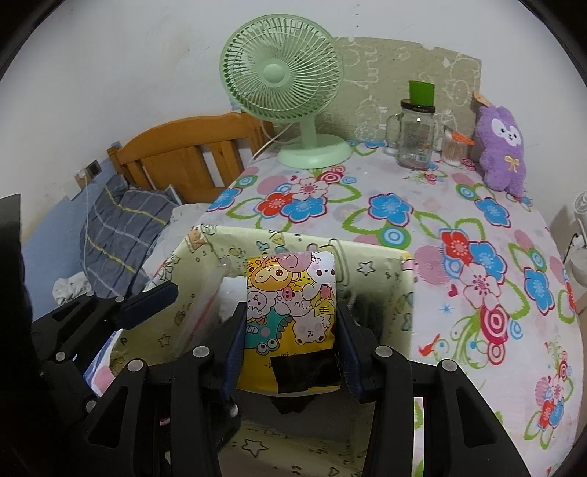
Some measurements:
[INFO] depth of point 418,309 (inches): 8.3
[INFO] depth of the green desk fan at 283,73 (inches): 10.6
[INFO] distance the floral tablecloth at 422,206 to the yellow cartoon-print pouch at 290,293 (inches): 12.3
[INFO] the yellow cartoon-print pouch at 290,293 distance to camera (inches): 4.4
[INFO] Euclidean distance the green desk fan at 283,73 to point 347,164 (inches): 9.2
